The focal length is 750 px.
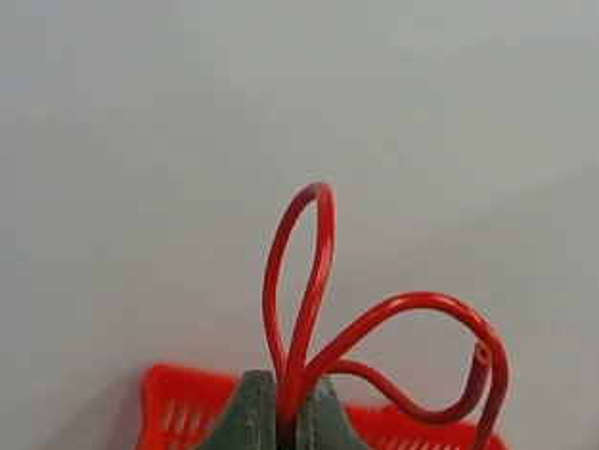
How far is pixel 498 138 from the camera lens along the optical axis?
0.707m

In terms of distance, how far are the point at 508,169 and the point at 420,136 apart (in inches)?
4.27

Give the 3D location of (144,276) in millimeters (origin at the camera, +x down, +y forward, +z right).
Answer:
(47, 669, -139)

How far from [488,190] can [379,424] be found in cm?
28.9

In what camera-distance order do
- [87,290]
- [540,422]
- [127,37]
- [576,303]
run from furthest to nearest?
1. [540,422]
2. [576,303]
3. [87,290]
4. [127,37]

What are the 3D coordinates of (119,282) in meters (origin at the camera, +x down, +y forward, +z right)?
(0.052, 0.663, -0.161)

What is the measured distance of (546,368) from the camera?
90.5 cm

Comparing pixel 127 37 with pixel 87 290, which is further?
pixel 87 290

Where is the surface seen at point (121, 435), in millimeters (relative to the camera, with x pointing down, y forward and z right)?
(218, 757, -185)

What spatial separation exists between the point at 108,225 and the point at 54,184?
5.7 cm

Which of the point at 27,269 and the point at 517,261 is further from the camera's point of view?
the point at 517,261

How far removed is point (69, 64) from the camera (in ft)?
1.825

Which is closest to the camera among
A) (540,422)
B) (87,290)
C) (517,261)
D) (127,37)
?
(127,37)

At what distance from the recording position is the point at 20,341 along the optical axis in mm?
664

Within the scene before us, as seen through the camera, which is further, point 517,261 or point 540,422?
point 540,422

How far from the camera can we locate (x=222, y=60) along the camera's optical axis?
59.0 centimetres

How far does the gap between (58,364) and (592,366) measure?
64.4 cm

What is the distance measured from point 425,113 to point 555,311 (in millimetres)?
327

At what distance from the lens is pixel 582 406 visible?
0.971 meters

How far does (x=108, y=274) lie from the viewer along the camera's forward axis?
656 millimetres

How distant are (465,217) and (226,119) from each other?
0.269 metres

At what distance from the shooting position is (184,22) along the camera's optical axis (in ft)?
1.859

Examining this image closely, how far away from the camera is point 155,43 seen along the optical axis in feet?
1.861
